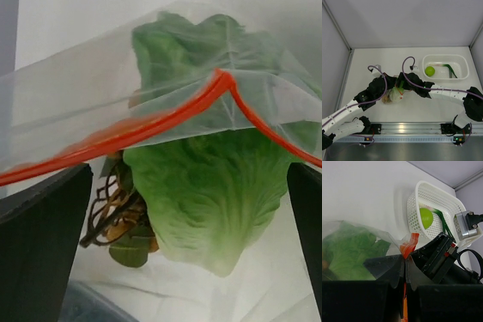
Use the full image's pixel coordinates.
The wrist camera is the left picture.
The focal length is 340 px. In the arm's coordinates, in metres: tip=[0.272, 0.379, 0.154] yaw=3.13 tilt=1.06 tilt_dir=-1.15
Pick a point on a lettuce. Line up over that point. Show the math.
Lettuce: pixel (206, 181)
Going straight down, the gripper lands at: (239, 163)
Gap right in the picture ≈ -0.017 m
Gap up in the picture ≈ -0.010 m
Picture right, in the arm's axes = (cos(yaw), sin(yaw)) = (cos(3.13), sin(3.13)) = (-1.000, 0.012)
Picture up, in the arm's axes = (-sin(yaw), cos(yaw)) = (-0.012, -1.000)
Move = gap right × picture right + gap up × picture up = -0.017 × (-1.000, 0.012) + (-0.010) × (-0.012, -1.000) = (0.017, 0.010) m
New position = tip + move = (0.272, 0.379) + (0.017, 0.010) = (0.289, 0.389) m
Distance to move = √(0.017² + 0.010²) = 0.01972 m
Already lined up (within 0.02 m)? 0.01972 < 0.02, so yes
